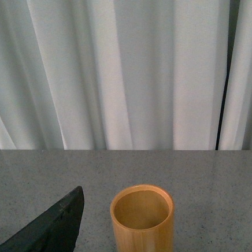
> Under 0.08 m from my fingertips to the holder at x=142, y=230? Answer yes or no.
no
